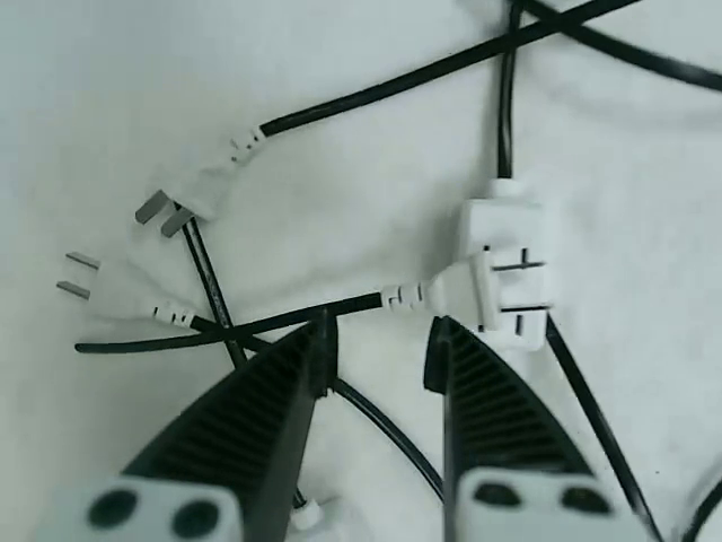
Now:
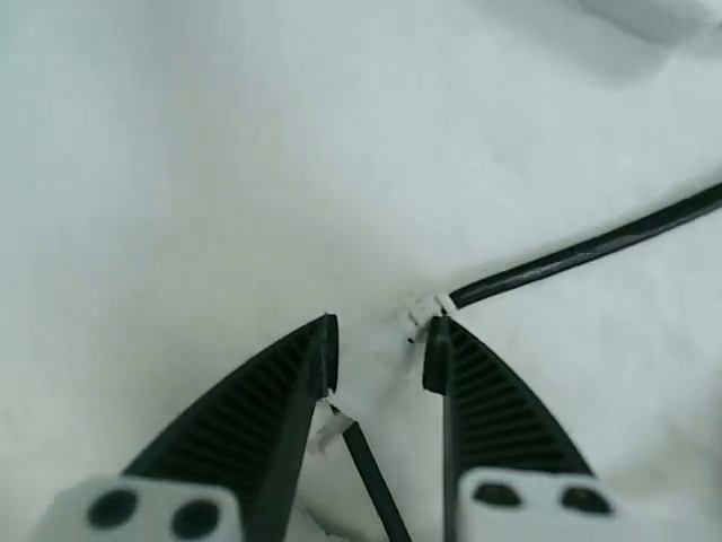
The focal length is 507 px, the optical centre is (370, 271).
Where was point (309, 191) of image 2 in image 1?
[170, 34]
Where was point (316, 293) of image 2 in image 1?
[169, 113]
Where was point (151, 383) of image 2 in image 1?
[33, 174]
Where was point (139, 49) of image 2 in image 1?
out of view
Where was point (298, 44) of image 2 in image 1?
out of view
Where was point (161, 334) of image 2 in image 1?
[44, 135]
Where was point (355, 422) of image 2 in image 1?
[190, 214]
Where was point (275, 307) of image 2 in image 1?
[137, 122]
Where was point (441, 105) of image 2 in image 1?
out of view
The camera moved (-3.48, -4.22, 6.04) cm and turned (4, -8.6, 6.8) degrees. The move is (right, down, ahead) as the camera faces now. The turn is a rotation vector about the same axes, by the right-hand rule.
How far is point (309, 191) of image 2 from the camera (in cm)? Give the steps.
In image 1: (170, 34)
Lens distortion: small
Corrected for the turn = (170, 34) rotated by (-4, 8.6, -6.8) degrees = (235, 105)
Parallax in y = 105 − 191 = -86 px
Pixels from centre = 105 − 271 = -166 px
Depth = (focal length × move down − pixels from centre × move ahead) / parallax = (507 × (-4.22) − (-166) × 6.04) / (-86) = (-2139.54 − (-1002.64)) / (-86) = -1136.9 / (-86) = 13.2 cm
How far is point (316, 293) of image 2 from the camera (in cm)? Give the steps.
In image 1: (169, 113)
Lens distortion: small
Corrected for the turn = (169, 113) rotated by (-4, 8.6, -6.8) degrees = (241, 176)
Parallax in y = 176 − 293 = -117 px
Pixels from centre = 176 − 271 = -95 px
Depth = (focal length × move down − pixels from centre × move ahead) / parallax = (507 × (-4.22) − (-95) × 6.04) / (-117) = (-2139.54 − (-573.8)) / (-117) = -1565.74 / (-117) = 13.4 cm
